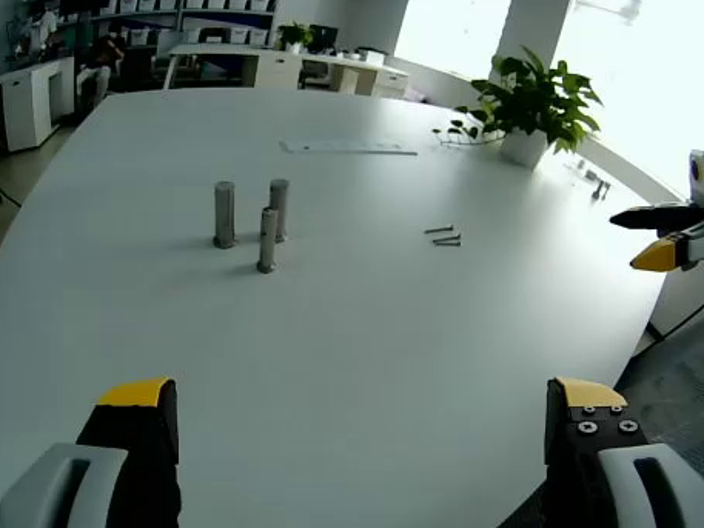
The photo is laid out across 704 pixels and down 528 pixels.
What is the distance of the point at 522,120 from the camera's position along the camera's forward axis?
0.736 meters

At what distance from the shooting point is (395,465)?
0.184 m

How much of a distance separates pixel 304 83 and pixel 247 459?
470.1 cm

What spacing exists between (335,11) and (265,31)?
1.341 m

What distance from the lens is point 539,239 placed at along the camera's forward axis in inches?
19.13

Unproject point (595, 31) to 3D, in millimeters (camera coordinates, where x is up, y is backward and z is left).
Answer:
(1786, -1517, -1926)

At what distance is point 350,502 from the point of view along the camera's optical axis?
16.0 centimetres

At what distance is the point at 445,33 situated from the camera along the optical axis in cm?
298.9

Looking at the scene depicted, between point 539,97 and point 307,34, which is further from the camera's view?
point 307,34

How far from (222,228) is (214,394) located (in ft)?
0.543

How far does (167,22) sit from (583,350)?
18.622 feet

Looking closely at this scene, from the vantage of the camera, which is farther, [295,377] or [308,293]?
[308,293]

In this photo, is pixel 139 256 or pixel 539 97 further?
pixel 539 97

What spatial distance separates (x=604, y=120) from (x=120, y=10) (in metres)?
6.030

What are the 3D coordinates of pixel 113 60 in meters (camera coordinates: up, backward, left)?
(2.521, -2.707, 3.076)

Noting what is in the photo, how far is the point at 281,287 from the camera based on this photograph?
29.2 cm

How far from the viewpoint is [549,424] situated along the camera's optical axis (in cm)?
8.9

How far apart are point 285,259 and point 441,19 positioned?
4082 millimetres

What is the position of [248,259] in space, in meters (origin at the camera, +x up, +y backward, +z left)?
(0.004, -0.310, 0.101)

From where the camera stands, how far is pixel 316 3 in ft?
13.794

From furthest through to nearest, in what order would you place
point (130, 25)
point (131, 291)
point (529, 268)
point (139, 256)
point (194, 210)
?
point (130, 25), point (529, 268), point (194, 210), point (139, 256), point (131, 291)

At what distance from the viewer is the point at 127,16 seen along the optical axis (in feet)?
9.455

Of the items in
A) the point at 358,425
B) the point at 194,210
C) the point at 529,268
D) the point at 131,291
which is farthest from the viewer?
the point at 529,268
